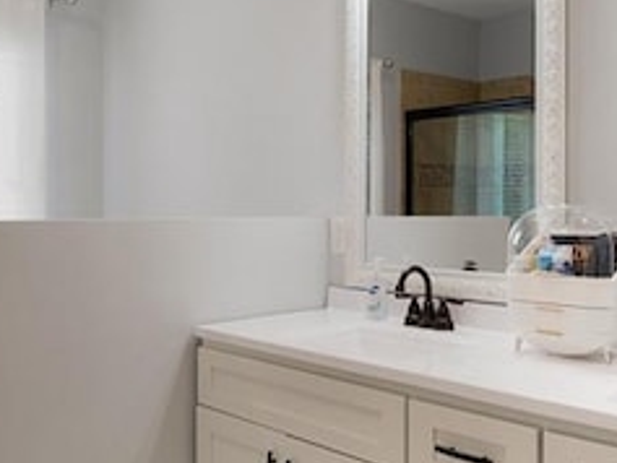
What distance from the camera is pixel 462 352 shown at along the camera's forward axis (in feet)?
5.63

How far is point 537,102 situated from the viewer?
1887mm

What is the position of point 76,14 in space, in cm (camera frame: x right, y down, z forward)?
(-109, -102, 343)

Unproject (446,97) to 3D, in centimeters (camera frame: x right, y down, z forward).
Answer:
(39, -39, 213)

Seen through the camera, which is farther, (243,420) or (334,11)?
(334,11)

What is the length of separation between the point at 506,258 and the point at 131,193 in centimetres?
195

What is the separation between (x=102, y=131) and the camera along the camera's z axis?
11.6ft

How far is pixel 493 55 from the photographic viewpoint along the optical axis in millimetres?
1987

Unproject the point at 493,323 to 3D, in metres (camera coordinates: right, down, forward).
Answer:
(0.50, 0.25, 2.02)

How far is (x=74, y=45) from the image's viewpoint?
3435 mm

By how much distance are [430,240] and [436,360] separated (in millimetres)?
642

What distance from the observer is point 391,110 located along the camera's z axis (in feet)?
7.45

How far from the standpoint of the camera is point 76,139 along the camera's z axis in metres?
3.46

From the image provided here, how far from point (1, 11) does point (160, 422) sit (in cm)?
204

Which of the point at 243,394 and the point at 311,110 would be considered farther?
the point at 311,110

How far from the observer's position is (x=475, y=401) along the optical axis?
137 centimetres

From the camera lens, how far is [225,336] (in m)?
1.90

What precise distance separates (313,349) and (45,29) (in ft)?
7.63

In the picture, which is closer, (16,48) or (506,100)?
(506,100)

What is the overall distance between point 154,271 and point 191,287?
5.0 inches

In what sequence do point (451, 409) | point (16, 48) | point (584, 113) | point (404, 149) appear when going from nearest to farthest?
point (451, 409), point (584, 113), point (404, 149), point (16, 48)

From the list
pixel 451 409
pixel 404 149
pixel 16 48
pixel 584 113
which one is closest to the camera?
pixel 451 409

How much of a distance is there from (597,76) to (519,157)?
0.90ft
